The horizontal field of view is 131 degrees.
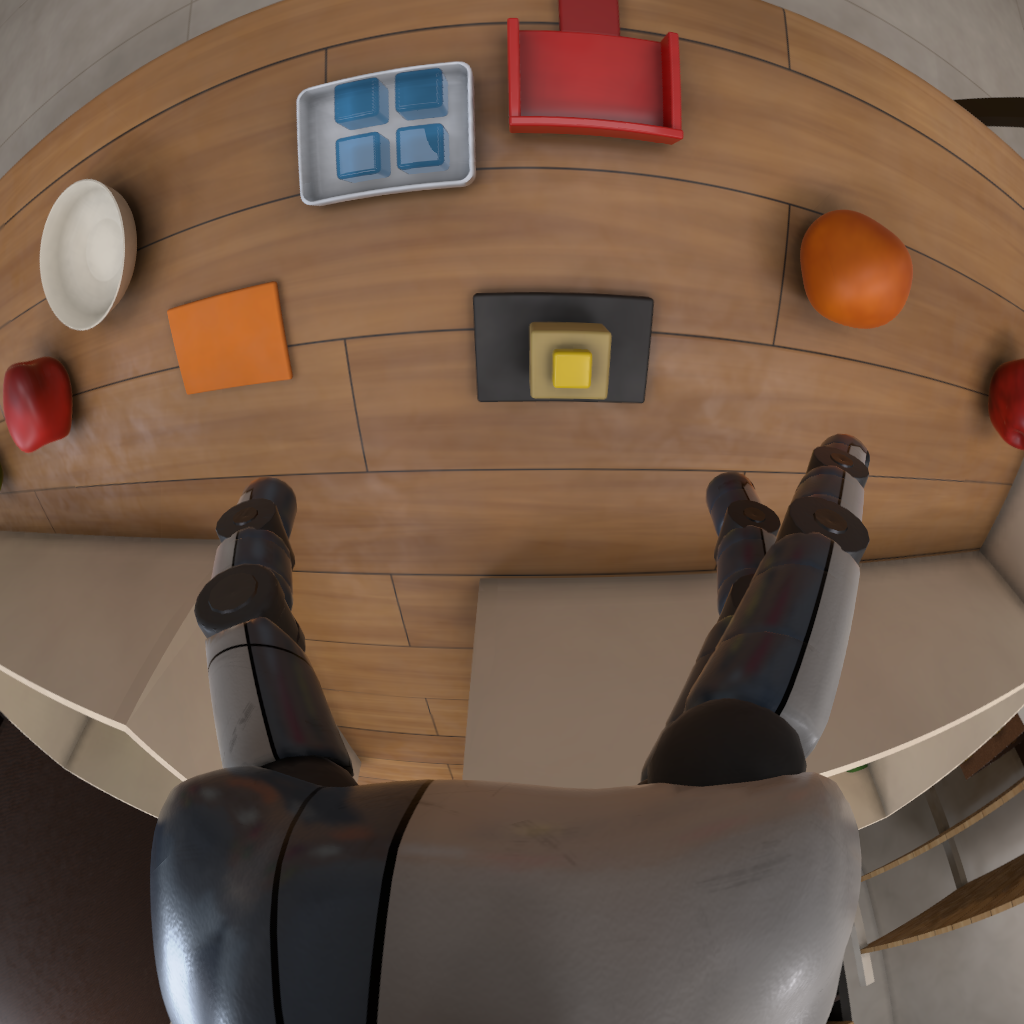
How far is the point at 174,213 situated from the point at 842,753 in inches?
29.95

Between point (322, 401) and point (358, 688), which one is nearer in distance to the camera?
point (322, 401)

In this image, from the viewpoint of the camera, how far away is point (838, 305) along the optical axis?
24.0 centimetres

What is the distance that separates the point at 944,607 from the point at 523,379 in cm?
61.8

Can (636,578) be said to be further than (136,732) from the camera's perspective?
Yes

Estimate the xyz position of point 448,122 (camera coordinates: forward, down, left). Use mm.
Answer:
(235, -283, 46)

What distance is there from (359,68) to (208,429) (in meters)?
0.364

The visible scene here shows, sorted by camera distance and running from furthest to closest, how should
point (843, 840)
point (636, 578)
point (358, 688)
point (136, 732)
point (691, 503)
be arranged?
1. point (358, 688)
2. point (636, 578)
3. point (691, 503)
4. point (136, 732)
5. point (843, 840)

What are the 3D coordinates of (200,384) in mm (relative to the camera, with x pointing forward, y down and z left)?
(346, -123, 300)

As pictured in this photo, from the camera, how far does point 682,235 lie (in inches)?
11.17

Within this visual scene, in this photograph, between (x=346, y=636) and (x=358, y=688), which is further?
(x=358, y=688)

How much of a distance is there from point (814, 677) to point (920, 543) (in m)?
0.698

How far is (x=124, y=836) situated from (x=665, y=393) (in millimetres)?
3108

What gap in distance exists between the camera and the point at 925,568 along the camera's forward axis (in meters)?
0.453

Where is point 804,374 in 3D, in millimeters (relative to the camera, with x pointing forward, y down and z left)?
(342, -128, -273)

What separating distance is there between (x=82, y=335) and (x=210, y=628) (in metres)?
0.523

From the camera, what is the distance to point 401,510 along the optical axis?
1.426 feet

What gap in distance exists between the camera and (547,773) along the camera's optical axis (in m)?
0.300

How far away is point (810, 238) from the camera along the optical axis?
0.243 meters

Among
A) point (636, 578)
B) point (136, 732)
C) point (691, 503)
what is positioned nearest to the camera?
point (136, 732)

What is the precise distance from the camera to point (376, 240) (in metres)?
0.290

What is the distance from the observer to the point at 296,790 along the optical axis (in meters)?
0.038

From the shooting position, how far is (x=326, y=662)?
590 millimetres
